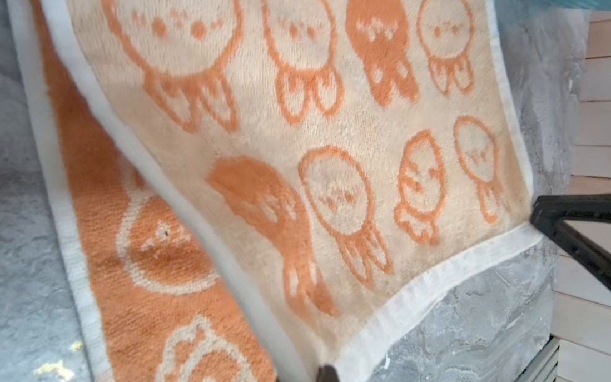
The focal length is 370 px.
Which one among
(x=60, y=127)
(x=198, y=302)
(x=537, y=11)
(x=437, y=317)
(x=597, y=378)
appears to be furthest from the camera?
(x=597, y=378)

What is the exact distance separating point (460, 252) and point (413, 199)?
1.70 inches

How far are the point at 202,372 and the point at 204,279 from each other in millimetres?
42

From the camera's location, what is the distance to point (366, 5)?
0.20 meters

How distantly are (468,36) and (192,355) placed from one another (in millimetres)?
242

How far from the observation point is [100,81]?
12.3 cm

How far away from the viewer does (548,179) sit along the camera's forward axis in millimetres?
515

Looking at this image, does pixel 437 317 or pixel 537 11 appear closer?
pixel 437 317

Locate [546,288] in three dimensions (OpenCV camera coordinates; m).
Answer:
(0.375, 0.140, 0.580)

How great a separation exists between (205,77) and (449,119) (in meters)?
0.15

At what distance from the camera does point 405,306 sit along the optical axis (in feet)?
0.61

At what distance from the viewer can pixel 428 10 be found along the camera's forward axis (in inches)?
8.86

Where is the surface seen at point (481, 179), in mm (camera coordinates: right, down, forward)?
(113, -7, 237)

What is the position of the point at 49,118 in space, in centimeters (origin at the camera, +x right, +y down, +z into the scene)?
(-8.2, -2.2, 12.0)

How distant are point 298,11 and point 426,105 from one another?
9.6 centimetres

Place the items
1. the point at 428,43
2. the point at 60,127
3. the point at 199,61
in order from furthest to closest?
1. the point at 428,43
2. the point at 199,61
3. the point at 60,127

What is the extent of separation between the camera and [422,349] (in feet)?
1.04

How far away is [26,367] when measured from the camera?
126 millimetres

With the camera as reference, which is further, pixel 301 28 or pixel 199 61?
pixel 301 28

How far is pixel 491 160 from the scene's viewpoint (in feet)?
0.80

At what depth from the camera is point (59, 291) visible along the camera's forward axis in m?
0.13

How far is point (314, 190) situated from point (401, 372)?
19.5cm

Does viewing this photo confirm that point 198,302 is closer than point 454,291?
Yes
